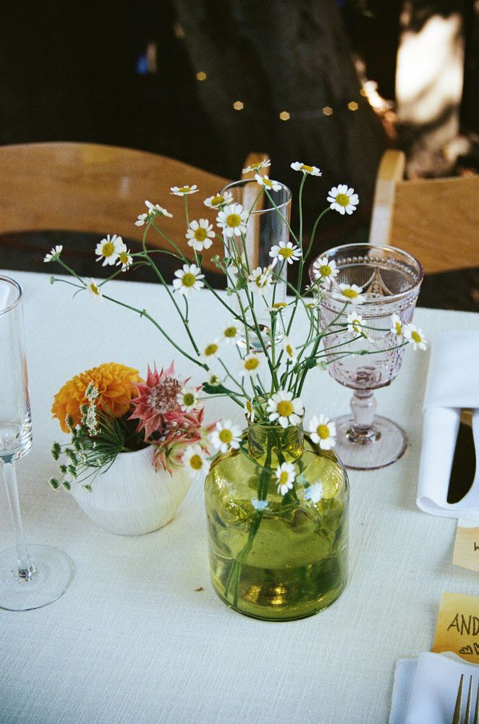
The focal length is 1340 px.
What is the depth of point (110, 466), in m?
0.922
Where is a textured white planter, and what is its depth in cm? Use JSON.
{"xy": [134, 495], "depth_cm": 93.4}
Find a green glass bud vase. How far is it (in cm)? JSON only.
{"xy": [277, 525], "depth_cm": 87.3}
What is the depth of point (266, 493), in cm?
86.5
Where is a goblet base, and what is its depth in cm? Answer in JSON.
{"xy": [369, 443], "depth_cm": 104.6}
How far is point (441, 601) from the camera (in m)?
0.903
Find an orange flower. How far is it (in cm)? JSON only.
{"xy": [106, 386], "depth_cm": 93.2}
